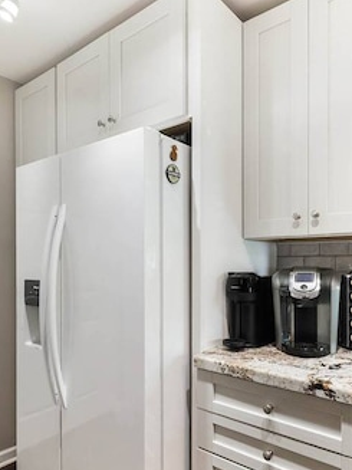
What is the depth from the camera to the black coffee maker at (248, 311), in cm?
148.4
